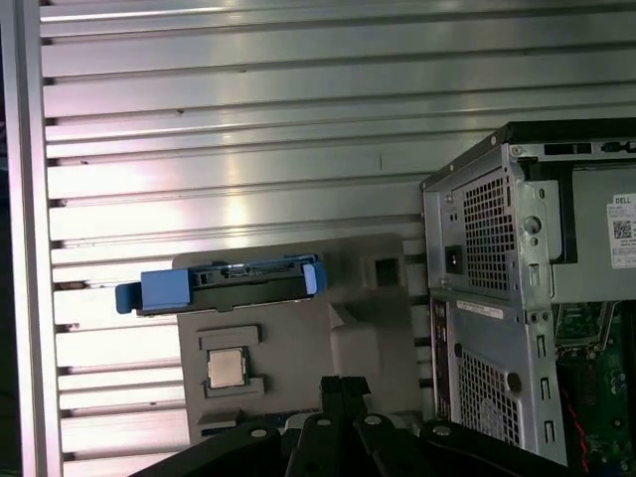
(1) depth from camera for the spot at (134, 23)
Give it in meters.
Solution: Roughly 0.387 m.
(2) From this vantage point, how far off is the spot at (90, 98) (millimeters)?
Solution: It's about 382 mm away.
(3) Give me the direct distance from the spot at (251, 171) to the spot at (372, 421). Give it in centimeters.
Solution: It comes to 30.5 cm.
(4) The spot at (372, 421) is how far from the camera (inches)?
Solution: It's 4.5 in away.
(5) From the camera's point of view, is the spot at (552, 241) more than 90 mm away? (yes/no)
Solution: Yes
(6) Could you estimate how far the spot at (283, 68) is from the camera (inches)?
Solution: 15.3 in, roughly.
